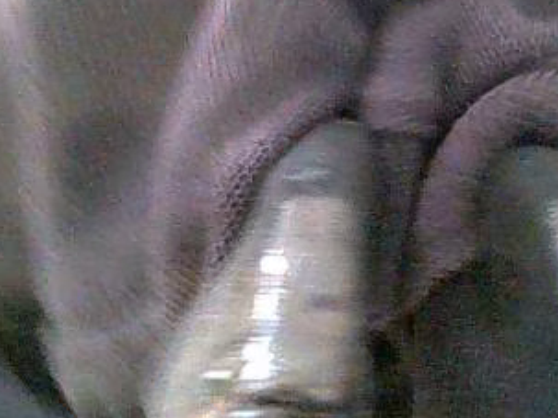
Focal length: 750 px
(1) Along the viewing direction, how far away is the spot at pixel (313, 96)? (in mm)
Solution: About 88 mm.
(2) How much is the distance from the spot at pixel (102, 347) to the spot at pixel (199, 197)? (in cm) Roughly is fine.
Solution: About 3 cm.
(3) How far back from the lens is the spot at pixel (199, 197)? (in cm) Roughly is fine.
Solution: About 9 cm.
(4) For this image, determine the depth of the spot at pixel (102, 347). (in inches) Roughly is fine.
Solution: About 4 in.
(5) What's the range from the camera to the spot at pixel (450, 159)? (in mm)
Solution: About 86 mm.
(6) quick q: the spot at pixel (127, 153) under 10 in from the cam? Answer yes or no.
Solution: Yes.
